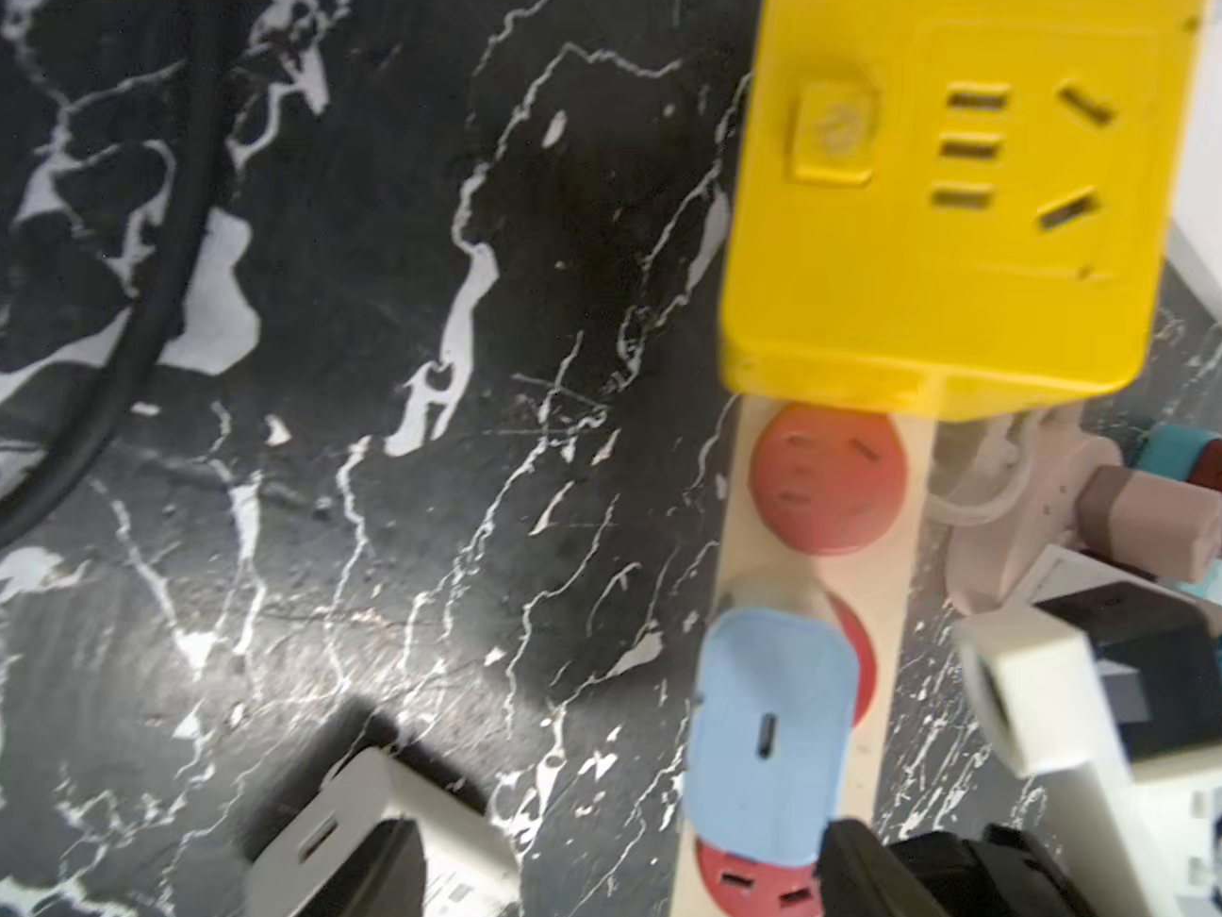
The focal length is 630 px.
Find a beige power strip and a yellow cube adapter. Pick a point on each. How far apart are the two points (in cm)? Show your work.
Beige power strip: pixel (867, 576), depth ~ 13.7 cm
Yellow cube adapter: pixel (968, 77), depth ~ 8.6 cm
Gap in the image plane ~ 7.0 cm
Depth gap = 13.7 - 8.6 = 5.1 cm
Total distance = sqrt(gap in the image plane**2 + depth gap**2) = sqrt(7.0**2 + 5.1**2) = 8.7 cm
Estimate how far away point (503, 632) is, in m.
0.189
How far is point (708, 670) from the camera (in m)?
0.120
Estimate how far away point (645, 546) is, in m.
0.208
